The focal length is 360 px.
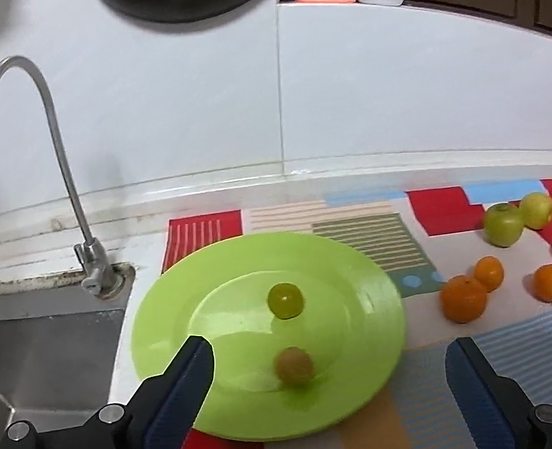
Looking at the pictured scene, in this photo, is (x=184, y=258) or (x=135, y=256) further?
(x=135, y=256)

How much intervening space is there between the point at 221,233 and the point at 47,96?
23.5 centimetres

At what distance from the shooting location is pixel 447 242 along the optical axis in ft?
1.21

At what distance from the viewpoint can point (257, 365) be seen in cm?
25.4

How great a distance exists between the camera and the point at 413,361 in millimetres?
244

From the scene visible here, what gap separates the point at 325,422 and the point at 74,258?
14.37 inches

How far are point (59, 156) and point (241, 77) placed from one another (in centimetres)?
20.5

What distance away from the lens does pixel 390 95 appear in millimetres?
397

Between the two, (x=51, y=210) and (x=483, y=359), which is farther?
(x=51, y=210)

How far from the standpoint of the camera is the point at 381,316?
268mm

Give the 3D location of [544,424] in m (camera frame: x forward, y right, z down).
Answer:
(0.055, 0.059, 0.045)

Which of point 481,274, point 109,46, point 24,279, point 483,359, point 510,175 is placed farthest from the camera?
point 510,175

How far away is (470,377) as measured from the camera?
0.274 ft

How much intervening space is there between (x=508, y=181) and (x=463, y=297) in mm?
296

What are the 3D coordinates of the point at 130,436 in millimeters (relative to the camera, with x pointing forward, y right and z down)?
(69, -36, 48)

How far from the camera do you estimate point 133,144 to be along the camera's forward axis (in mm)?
394

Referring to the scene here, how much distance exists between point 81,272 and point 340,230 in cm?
31.3

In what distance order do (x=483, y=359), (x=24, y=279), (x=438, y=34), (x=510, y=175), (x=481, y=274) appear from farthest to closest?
(x=510, y=175) > (x=24, y=279) > (x=438, y=34) > (x=481, y=274) > (x=483, y=359)

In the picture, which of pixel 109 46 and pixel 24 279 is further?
pixel 24 279

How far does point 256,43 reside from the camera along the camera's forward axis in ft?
1.16

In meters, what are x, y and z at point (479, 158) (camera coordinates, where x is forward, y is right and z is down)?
(0.447, 0.284, -0.098)

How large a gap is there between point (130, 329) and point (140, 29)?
0.983 feet

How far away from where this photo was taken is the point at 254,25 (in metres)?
0.34
